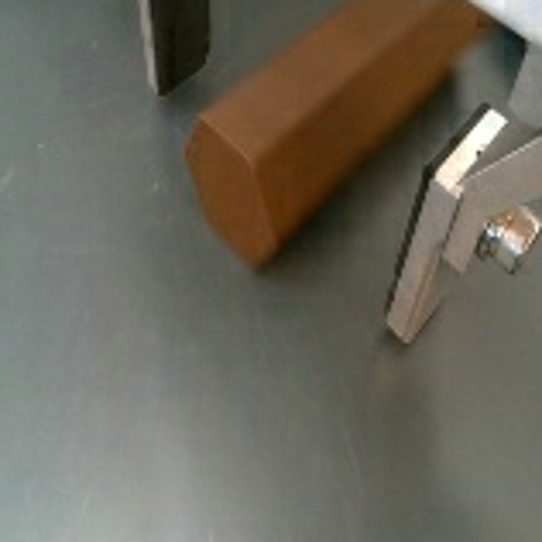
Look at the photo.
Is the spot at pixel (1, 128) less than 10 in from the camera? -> yes
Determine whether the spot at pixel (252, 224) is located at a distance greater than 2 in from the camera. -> yes
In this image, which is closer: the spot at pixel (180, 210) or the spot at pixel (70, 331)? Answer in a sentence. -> In the depth comparison of the spot at pixel (180, 210) and the spot at pixel (70, 331), the closer one is the spot at pixel (70, 331).
